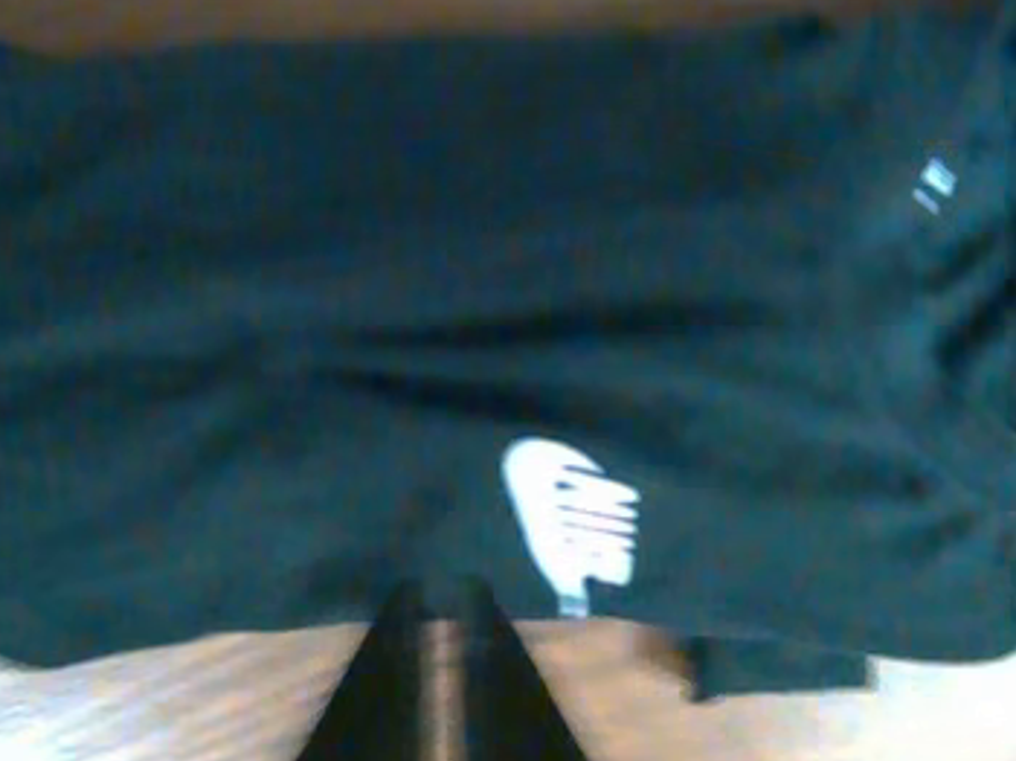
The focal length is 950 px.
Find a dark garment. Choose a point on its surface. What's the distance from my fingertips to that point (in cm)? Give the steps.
Where the fingertips would meet: pixel (441, 627), depth: about 9.5 cm
Dark garment: pixel (715, 257), depth: about 21.5 cm
Ahead = object depth - fingertip depth = 21.5 - 9.5 = 12.0 cm
Right of the fingertips: about 6.1 cm
Down from the fingertips: about -4.2 cm
Total distance = sqrt(ahead^2 + right^2 + down^2) = sqrt(12.0^2 + 6.1^2 + (-4.2)^2) = 14.1 cm
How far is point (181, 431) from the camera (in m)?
0.212
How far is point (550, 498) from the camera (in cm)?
21.3
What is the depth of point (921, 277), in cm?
21.8
